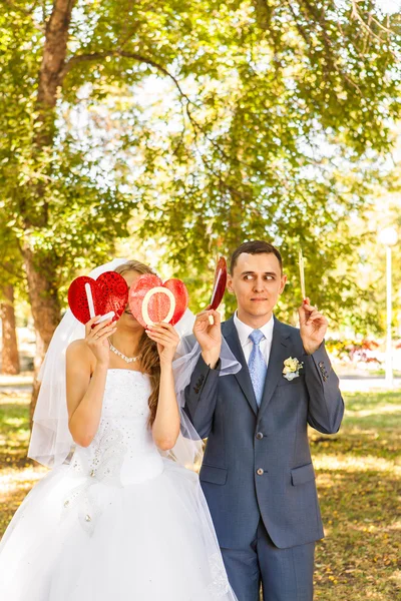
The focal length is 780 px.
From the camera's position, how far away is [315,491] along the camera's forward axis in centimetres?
341

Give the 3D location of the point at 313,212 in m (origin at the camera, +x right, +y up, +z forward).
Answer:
(1.32, 1.02, 9.14)

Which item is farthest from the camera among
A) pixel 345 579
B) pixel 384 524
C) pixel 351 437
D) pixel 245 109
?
pixel 351 437

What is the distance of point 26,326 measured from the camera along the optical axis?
51.3 m

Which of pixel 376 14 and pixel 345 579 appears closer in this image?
pixel 345 579

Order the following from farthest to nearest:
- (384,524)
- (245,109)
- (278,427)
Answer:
1. (245,109)
2. (384,524)
3. (278,427)

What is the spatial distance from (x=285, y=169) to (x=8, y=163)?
130 inches

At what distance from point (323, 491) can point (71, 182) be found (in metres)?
4.50

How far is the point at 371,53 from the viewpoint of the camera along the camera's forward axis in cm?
830

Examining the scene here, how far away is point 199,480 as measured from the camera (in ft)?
11.4

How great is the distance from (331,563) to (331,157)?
549 cm

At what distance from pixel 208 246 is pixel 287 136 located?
1.59 metres

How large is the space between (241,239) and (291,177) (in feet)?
4.38

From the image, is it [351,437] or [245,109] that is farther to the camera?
[351,437]

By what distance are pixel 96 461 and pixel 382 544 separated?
14.1 feet

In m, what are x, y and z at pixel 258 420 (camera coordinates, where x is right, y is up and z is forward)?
(0.24, -0.50, 3.29)

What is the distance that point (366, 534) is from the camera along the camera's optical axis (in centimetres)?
723

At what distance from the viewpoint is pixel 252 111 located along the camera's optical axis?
945cm

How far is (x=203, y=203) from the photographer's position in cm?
941

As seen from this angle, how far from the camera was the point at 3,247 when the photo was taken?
33.2 feet

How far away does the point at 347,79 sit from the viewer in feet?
26.5

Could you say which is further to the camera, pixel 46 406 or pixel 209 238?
pixel 209 238

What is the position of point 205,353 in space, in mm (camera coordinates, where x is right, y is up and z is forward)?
(19, -217, 3227)
